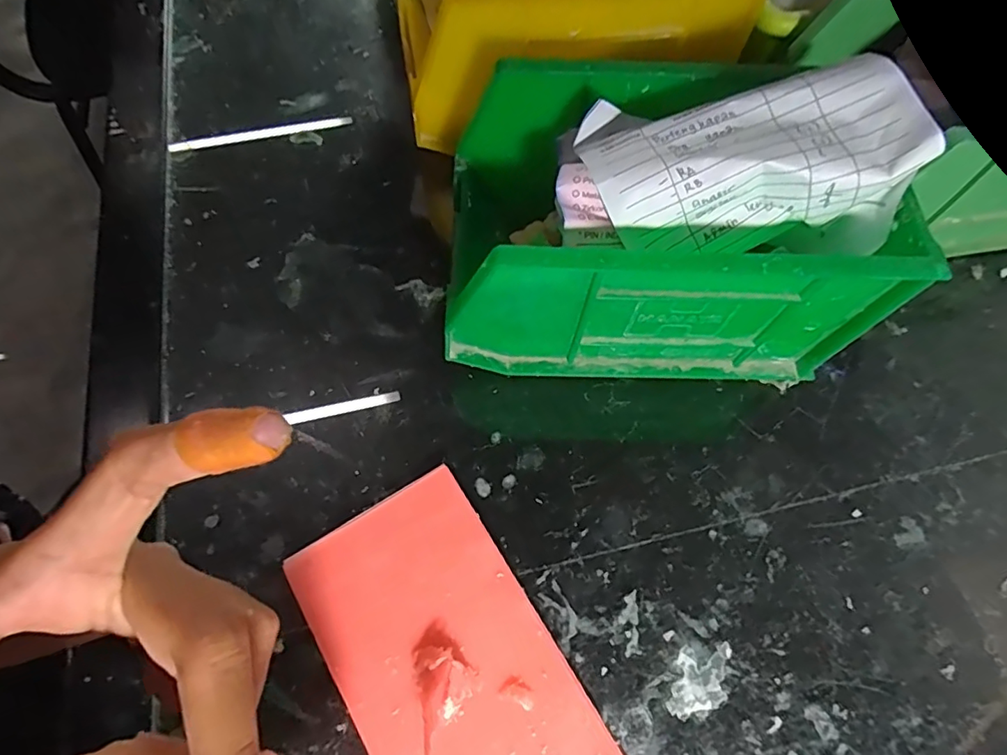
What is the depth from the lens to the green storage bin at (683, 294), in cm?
23.5
